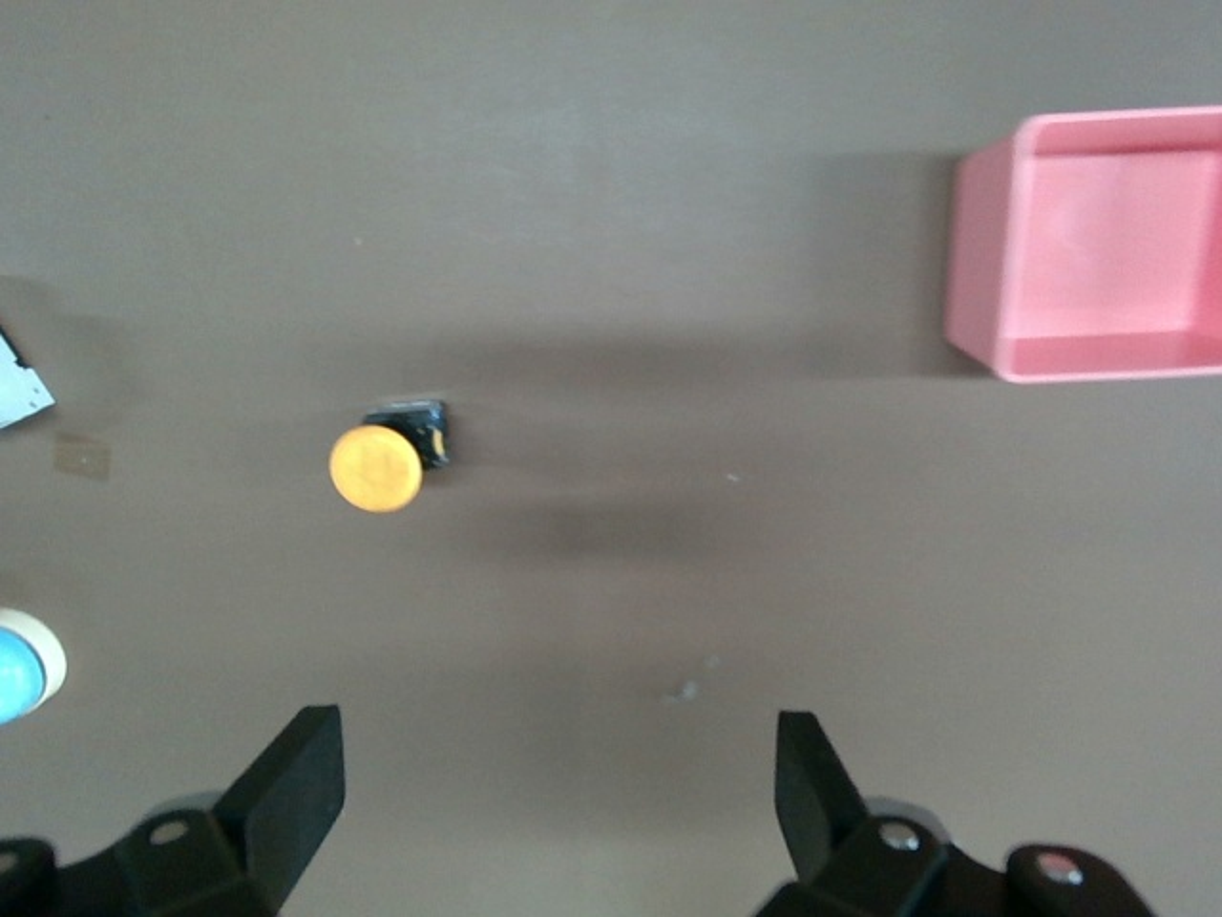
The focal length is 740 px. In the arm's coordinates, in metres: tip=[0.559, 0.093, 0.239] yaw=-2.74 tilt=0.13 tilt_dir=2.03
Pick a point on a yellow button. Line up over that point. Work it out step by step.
Yellow button: at (375, 463)
Where the gripper would land: (587, 458)
Error right in the image: about -0.089 m
Error up in the image: about 0.020 m
Image right, in the arm's axes = (cos(yaw), sin(yaw)) = (cos(-2.74), sin(-2.74)) = (-0.920, -0.391)
Image up, in the arm's axes = (-sin(yaw), cos(yaw)) = (0.391, -0.920)
Move = error right * image right + error up * image up = -0.089 * (-0.920, -0.391) + 0.020 * (0.391, -0.920) = (0.090, 0.016) m
Target = tip + move = (0.559, 0.093) + (0.090, 0.016) = (0.649, 0.109) m
Length of the move = sqrt(0.090^2 + 0.016^2) = 0.091 m
Lined up before moving (within 0.02 m)? 0.091 >= 0.02, so no
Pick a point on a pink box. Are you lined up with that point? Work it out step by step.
Pink box: at (1089, 214)
Where the gripper would land: (587, 458)
Error right in the image: about 0.258 m
Error up in the image: about 0.125 m
Image right, in the arm's axes = (cos(yaw), sin(yaw)) = (cos(-2.74), sin(-2.74)) = (-0.920, -0.391)
Image up, in the arm's axes = (-sin(yaw), cos(yaw)) = (0.391, -0.920)
Move = error right * image right + error up * image up = 0.258 * (-0.920, -0.391) + 0.125 * (0.391, -0.920) = (-0.188, -0.216) m
Target = tip + move = (0.559, 0.093) + (-0.188, -0.216) = (0.371, -0.123) m
Length of the move = sqrt((-0.188)^2 + (-0.216)^2) = 0.286 m
Lined up (within 0.02 m)? 0.286 >= 0.02, so no
